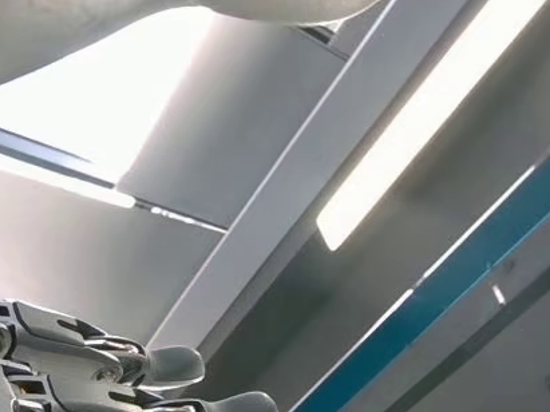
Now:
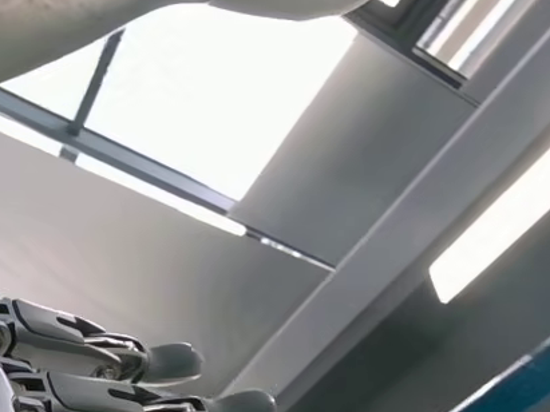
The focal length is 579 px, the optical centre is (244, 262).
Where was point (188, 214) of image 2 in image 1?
[73, 191]
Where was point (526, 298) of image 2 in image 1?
[407, 238]
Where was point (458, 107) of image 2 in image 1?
[329, 61]
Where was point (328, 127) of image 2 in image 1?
[206, 89]
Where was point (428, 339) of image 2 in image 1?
[323, 286]
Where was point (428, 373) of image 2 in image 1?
[327, 319]
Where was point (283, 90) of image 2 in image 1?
[156, 54]
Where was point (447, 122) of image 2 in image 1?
[320, 76]
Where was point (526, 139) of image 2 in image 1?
[393, 88]
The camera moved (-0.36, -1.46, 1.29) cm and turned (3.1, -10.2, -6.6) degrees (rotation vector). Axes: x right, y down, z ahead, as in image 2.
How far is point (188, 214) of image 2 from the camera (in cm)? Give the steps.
In image 1: (73, 191)
Lens distortion: small
Corrected for the turn = (73, 191) rotated by (-3.1, 10.2, 6.6) degrees = (188, 212)
Disparity in y = 212 - 214 = -2 px, too small to triangulate
Depth ≈ 266.1 cm
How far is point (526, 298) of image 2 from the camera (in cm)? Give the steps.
In image 1: (407, 238)
Lens distortion: small
Corrected for the turn = (407, 238) rotated by (-3.1, 10.2, 6.6) degrees = (525, 295)
Disparity in y = 295 - 298 = -3 px, too small to triangulate
Depth ≈ 240.3 cm
